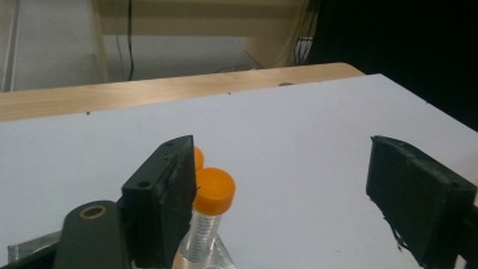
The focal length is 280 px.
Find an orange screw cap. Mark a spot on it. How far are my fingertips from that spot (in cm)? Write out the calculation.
Where the fingertips would meet: at (278, 155), depth ≈ 11.2 cm
Orange screw cap: at (214, 180), depth ≈ 13.0 cm
Ahead = object depth − fingertip depth = 13.0 − 11.2 = 1.8 cm
Right of the fingertips ≈ -2.8 cm
Down from the fingertips ≈ 1.2 cm
Total distance = √(ahead² + right² + down²) = √(1.8² + (-2.8)² + 1.2²) = 3.5 cm
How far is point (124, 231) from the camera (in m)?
0.062
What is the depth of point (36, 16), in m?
2.211
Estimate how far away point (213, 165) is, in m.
0.317
